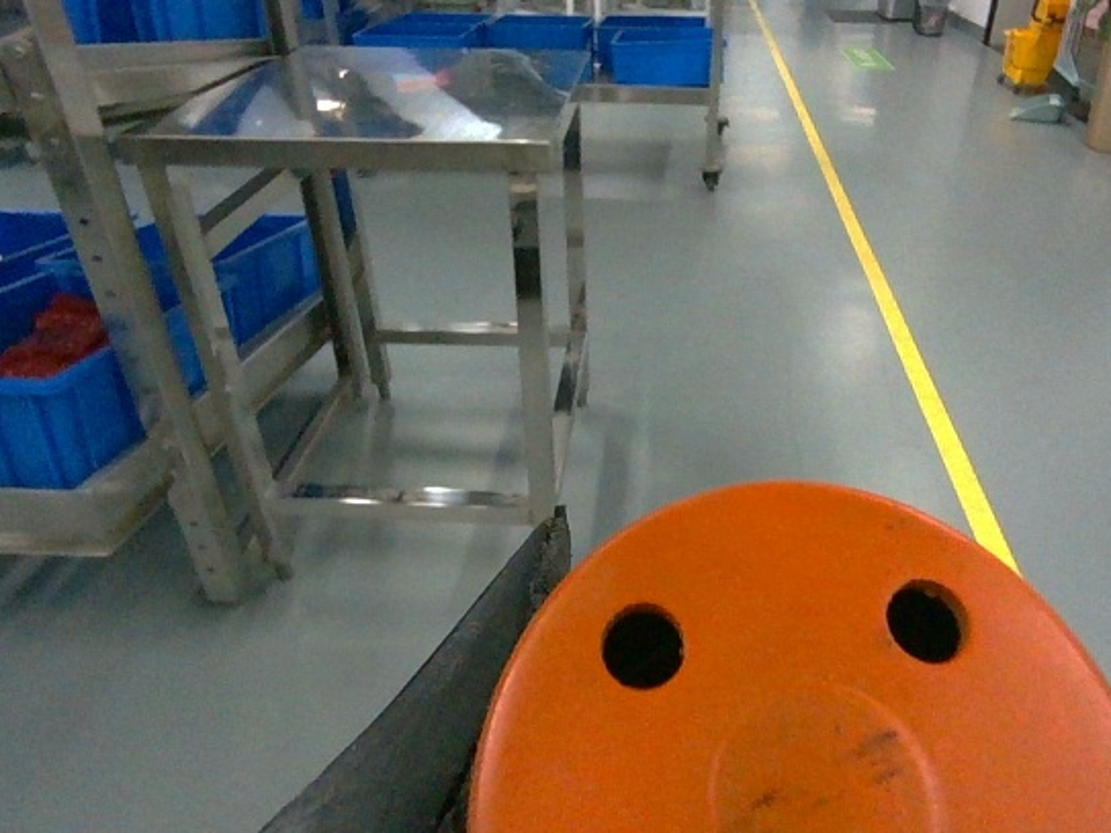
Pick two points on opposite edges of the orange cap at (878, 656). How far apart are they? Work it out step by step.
True size ≈ 5.3 cm
Edge pixels: (512, 656), (1091, 656)
Size in the image = 1091 − 512 = 579 px
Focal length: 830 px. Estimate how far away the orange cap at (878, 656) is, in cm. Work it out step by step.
Depth = focal length × true size / size in the image = 830 × 5.3 / 579 = 7.6 cm
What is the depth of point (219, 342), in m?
1.19
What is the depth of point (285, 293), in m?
1.78
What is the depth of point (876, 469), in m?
1.76
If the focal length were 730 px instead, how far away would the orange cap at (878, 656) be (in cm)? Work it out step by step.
Depth = focal length × true size / size in the image = 730 × 5.3 / 579 = 6.7 cm
